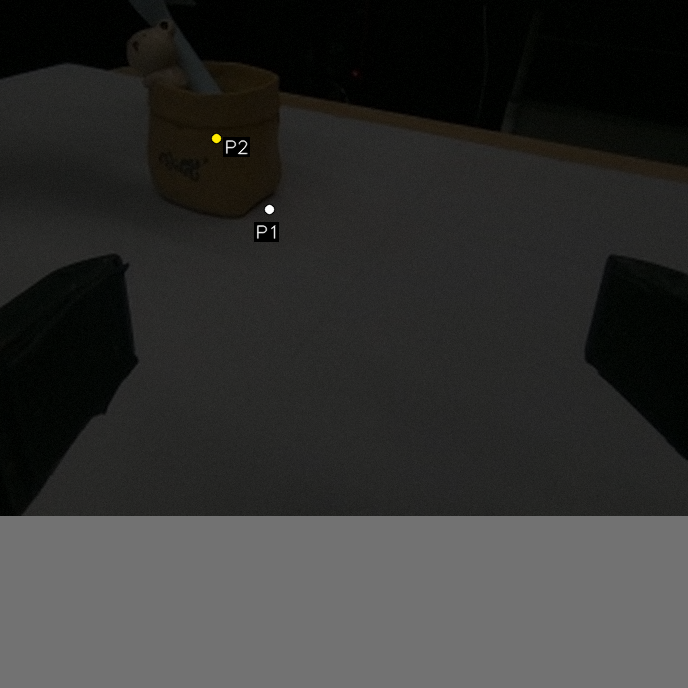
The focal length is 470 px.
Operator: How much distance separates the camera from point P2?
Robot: 10.1 inches.
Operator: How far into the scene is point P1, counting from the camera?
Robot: 11.7 inches.
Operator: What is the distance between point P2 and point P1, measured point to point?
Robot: 2.3 inches.
